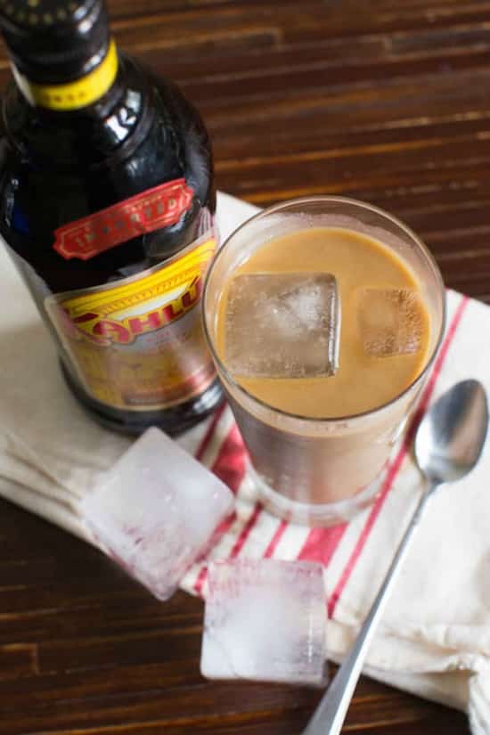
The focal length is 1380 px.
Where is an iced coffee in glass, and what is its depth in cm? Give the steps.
Pixel: (322, 347)
Endpoints: (314, 523), (330, 197)
Size in the image = sqrt((330 - 314)^2 + (523 - 197)^2) = 326 px
Real size: about 12.2 cm
Distance = focal length * real size / size in the image = 1380 * 12.2 / 326 = 51.6 cm
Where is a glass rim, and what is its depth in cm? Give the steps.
Pixel: (350, 415)
Endpoints: (266, 410), (386, 212)
Size in the image = sqrt((386 - 266)^2 + (410 - 212)^2) = 232 px
Real size: about 8.4 cm
Distance = focal length * real size / size in the image = 1380 * 8.4 / 232 = 50.0 cm
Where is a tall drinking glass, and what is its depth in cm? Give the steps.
Pixel: (302, 442)
Endpoints: (315, 522), (326, 196)
Size in the image = sqrt((326 - 315)^2 + (522 - 196)^2) = 326 px
Real size: about 12.3 cm
Distance = focal length * real size / size in the image = 1380 * 12.3 / 326 = 52.1 cm
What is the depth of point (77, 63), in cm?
42.0
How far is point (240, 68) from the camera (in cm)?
66.0
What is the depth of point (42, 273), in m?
0.487
